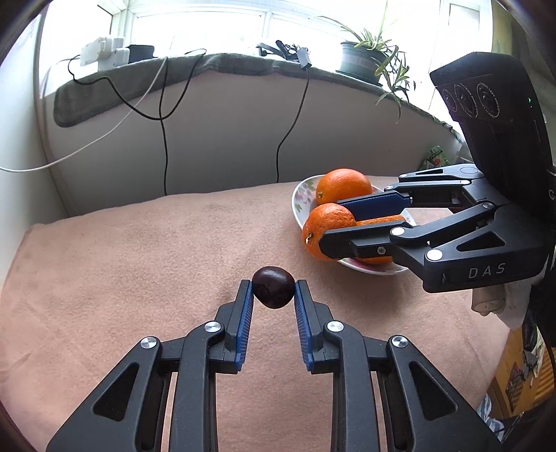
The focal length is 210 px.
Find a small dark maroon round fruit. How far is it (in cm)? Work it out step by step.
Position in the image: (273, 287)
Opposite edges: (257, 270), (289, 301)
Apparent span = √((289 − 257)² + (301 − 270)²) = 45 px
Physical span ≈ 2.5 cm
Distance = focal length × physical span / apparent span = 210 × 2.5 / 45 = 11.7 cm
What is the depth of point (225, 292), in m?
0.180
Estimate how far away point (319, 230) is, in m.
0.138
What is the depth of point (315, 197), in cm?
27.7
